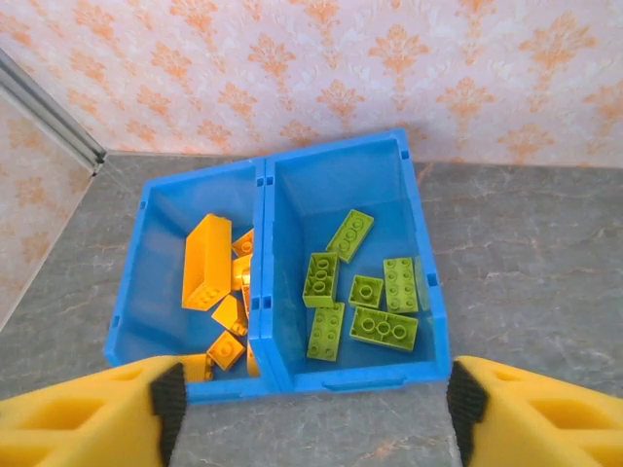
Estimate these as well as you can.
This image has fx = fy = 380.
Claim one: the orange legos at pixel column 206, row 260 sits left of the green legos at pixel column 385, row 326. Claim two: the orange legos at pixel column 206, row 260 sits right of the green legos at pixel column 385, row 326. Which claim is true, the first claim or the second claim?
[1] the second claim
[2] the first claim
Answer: 2
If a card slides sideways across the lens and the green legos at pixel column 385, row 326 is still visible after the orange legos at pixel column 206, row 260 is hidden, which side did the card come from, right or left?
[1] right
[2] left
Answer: 2
